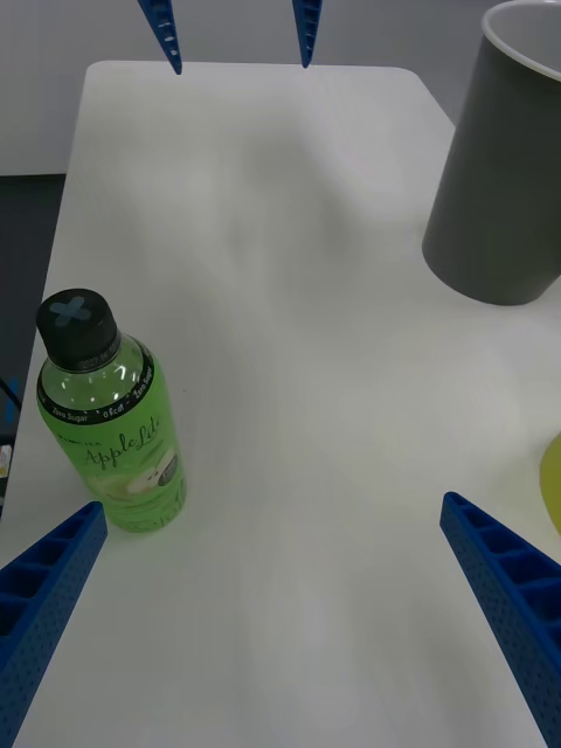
Estimate the black cap's real width, not how big it looks in the image. -> 2.9 cm
What depth does the camera see the bottle located at <108, 403> at? -> 21.2 cm
